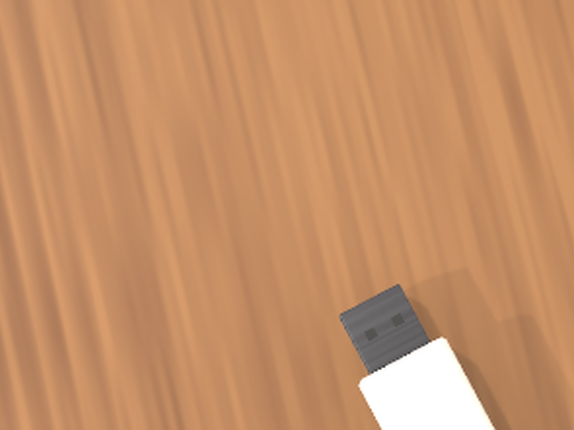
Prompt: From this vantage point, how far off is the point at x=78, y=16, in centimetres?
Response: 25.6 cm

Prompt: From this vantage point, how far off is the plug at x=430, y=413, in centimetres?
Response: 23.3 cm

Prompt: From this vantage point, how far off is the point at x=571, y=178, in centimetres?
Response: 25.0 cm

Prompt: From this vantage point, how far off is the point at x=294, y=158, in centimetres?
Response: 25.1 cm

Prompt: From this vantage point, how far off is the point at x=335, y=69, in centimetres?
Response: 25.4 cm

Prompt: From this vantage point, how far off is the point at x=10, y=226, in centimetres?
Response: 25.0 cm

